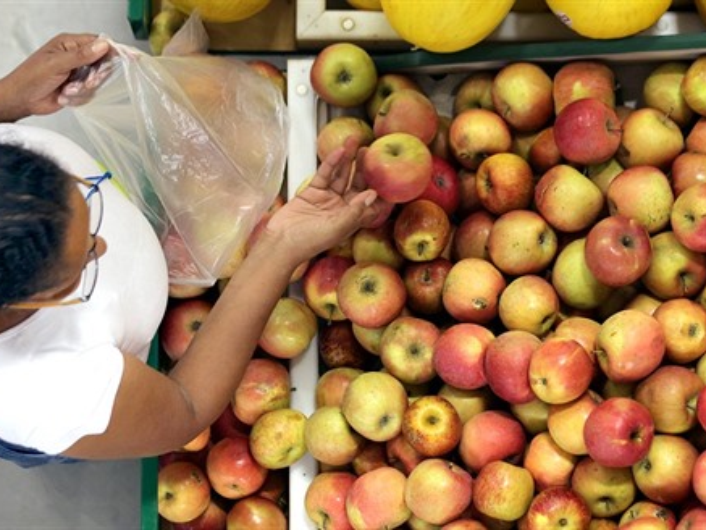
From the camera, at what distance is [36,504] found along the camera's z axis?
233 centimetres

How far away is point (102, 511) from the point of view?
232cm

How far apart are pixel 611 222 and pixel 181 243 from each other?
71 cm

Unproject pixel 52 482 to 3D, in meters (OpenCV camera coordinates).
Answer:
(-0.63, 0.46, 2.33)

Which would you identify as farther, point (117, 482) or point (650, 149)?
point (117, 482)

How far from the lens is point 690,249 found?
1.73 meters

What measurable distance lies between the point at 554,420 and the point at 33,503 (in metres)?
1.19

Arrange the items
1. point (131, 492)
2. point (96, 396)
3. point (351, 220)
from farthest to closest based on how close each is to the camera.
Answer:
1. point (131, 492)
2. point (351, 220)
3. point (96, 396)

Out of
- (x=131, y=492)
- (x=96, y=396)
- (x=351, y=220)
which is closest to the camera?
(x=96, y=396)

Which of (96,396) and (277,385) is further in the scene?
(277,385)

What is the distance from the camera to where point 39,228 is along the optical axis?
44.7 inches

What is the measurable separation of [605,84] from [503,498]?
688 millimetres

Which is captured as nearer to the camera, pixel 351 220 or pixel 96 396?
pixel 96 396

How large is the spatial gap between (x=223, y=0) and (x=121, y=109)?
273 millimetres

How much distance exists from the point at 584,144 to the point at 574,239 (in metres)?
0.17

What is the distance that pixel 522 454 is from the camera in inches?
70.0

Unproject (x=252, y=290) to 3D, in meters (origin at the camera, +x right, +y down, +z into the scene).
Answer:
(-0.14, 0.03, 1.54)

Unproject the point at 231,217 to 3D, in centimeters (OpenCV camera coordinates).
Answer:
(-20, -8, 188)

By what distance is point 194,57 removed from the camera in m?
1.91

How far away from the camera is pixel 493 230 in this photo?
5.98ft

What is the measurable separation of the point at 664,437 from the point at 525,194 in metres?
0.44

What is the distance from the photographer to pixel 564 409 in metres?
1.70

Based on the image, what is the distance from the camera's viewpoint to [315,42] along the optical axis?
2.01 m
